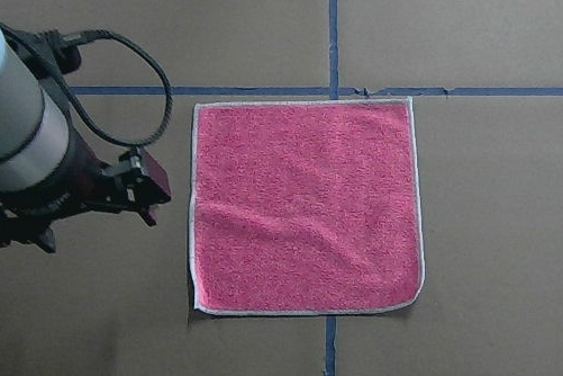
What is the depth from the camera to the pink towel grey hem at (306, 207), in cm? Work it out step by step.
Edge pixels: (190, 209), (421, 205)
Physical span: about 24.7 cm
Span in pixels = sqrt((421 - 190)^2 + (209 - 205)^2) = 231 px
Focal length: about 790 px
Depth = focal length * physical span / span in pixels = 790 * 24.7 / 231 = 84.5 cm
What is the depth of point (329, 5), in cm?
93.7
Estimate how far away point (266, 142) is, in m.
0.870
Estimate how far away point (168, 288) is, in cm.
81.9
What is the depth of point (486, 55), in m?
0.915
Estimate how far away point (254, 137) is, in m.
0.870
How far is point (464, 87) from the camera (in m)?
0.899
